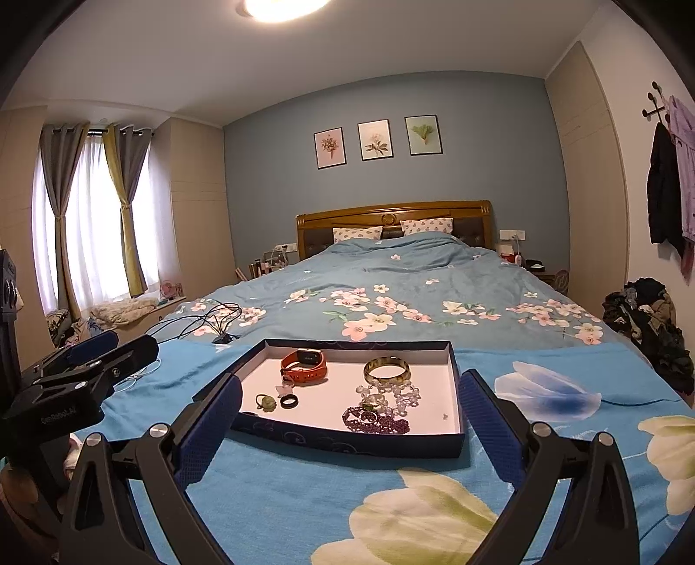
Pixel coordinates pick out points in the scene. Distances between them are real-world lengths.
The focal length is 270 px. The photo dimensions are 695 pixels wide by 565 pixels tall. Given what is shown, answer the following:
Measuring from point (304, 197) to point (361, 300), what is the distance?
198.8 cm

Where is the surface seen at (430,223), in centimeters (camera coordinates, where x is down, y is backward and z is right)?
(-61.9, -200.5, 65.2)

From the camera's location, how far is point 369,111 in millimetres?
2060

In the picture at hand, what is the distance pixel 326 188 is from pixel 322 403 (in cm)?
243.4

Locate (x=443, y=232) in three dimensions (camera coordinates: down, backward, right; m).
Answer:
(-0.536, -1.958, 0.738)

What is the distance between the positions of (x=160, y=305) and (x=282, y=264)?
1322 millimetres

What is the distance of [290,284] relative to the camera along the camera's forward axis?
1.263 metres

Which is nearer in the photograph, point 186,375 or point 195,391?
point 195,391

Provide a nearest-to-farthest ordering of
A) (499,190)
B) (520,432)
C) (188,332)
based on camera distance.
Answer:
(520,432) → (188,332) → (499,190)

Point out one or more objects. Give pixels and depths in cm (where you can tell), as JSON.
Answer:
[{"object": "orange watch", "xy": [305, 364]}, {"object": "pale star-shaped charm", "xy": [286, 390], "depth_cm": 32.2}, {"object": "brown-green bangle", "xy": [386, 369]}, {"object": "dark purple beaded bracelet", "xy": [376, 420]}, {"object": "clear beaded bracelet", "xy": [397, 393]}, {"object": "bright blue floral blanket", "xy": [305, 499], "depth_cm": 17.1}]

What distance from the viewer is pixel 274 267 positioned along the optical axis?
2637mm

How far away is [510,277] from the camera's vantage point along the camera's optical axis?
1.076 meters

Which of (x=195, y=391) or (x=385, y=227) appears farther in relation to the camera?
(x=385, y=227)

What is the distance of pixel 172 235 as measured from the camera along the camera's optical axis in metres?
2.118

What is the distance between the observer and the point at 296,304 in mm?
861

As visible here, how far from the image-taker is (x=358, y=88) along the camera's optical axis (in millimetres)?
2001

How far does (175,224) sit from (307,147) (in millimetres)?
1504

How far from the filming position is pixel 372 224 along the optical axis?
90.13 inches
